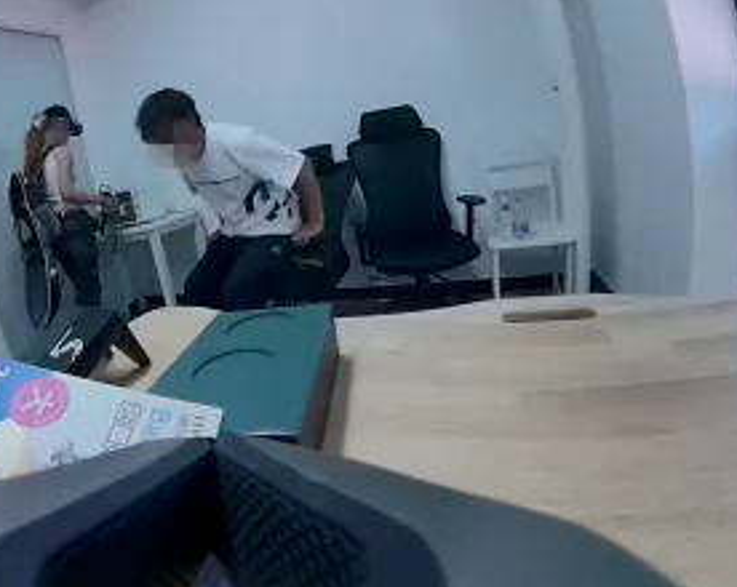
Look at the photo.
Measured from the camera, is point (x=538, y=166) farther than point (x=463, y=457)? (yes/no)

Yes

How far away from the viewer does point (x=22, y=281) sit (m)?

2.0

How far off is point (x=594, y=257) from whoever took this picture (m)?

2.2

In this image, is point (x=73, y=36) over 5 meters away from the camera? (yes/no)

No

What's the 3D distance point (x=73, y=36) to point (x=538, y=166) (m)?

3.5

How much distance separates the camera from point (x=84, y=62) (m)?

2.3

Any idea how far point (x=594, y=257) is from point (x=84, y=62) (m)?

3.8

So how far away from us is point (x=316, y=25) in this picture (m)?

2.1

